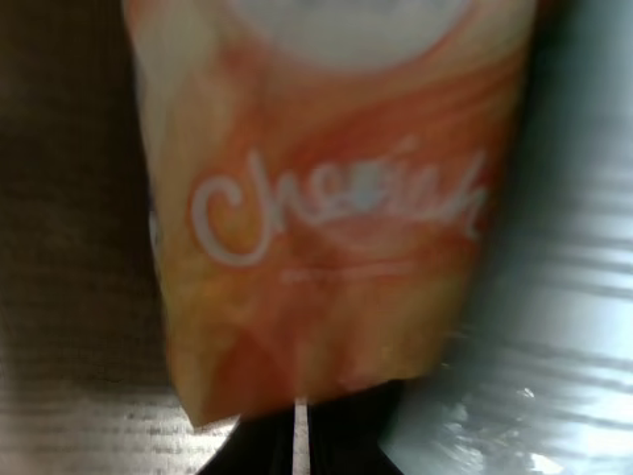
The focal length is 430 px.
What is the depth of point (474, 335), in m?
0.067
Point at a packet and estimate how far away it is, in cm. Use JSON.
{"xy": [329, 104], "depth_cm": 5.1}
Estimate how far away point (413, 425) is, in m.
0.077
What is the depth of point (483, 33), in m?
0.051
